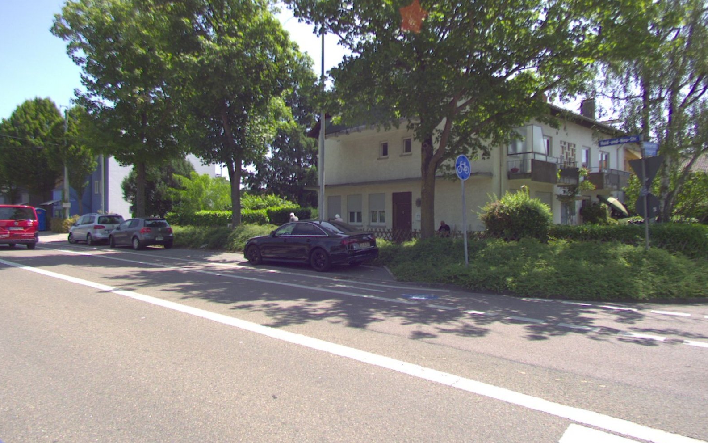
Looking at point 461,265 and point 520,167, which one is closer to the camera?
point 461,265

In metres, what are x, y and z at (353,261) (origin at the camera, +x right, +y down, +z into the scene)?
(-0.02, 1.07, 12.46)

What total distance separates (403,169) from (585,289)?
14350mm

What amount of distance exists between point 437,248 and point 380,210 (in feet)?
37.6

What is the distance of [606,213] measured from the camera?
2424 centimetres

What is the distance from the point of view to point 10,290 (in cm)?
849

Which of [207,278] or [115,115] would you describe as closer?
[207,278]

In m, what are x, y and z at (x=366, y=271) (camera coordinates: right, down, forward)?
(0.35, 1.39, 12.89)

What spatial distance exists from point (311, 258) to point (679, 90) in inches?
546

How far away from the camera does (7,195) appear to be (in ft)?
173

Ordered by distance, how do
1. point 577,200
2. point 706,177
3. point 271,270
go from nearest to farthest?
point 271,270, point 706,177, point 577,200

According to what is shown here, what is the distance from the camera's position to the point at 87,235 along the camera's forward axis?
23.7 m

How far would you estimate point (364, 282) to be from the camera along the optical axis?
11.2 m

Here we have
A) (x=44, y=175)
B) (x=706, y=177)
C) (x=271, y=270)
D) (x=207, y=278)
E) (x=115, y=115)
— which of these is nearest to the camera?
(x=207, y=278)

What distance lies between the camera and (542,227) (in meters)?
15.2

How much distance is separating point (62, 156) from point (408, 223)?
32144 mm

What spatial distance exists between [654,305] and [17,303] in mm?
11391

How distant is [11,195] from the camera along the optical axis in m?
52.5

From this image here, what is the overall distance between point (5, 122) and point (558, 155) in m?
50.6

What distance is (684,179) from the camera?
1547 centimetres

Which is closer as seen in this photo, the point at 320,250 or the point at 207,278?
the point at 207,278

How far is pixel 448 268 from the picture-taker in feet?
37.2

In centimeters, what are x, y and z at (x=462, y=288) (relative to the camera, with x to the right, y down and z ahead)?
(239, 144, 998)
